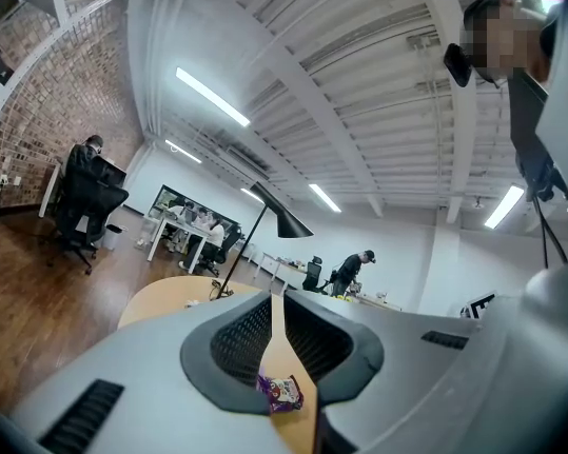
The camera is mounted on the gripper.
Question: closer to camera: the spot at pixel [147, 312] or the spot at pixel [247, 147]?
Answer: spot at pixel [147, 312]

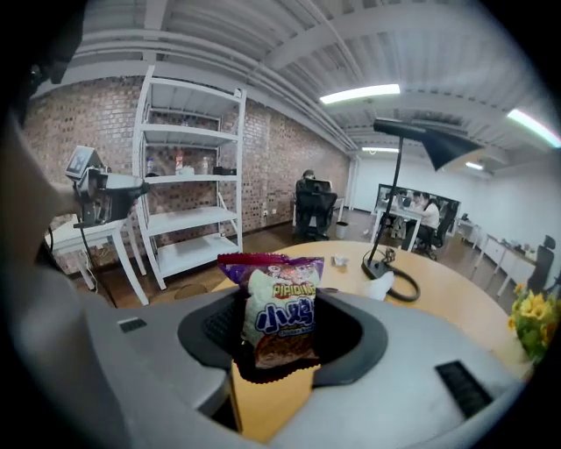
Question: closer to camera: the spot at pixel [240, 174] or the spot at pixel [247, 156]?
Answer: spot at pixel [240, 174]

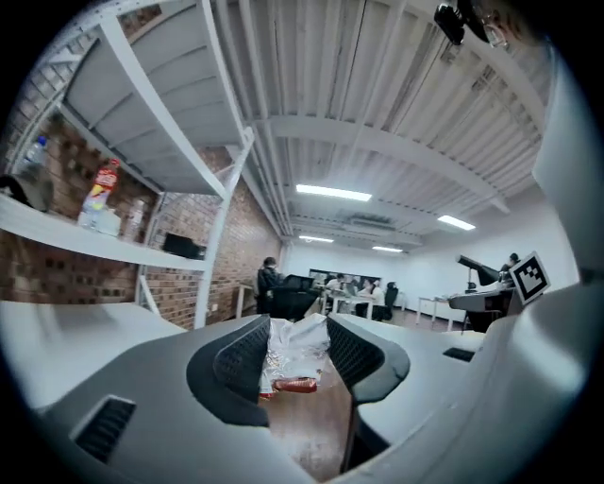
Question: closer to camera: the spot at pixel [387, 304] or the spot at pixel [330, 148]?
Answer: spot at pixel [330, 148]

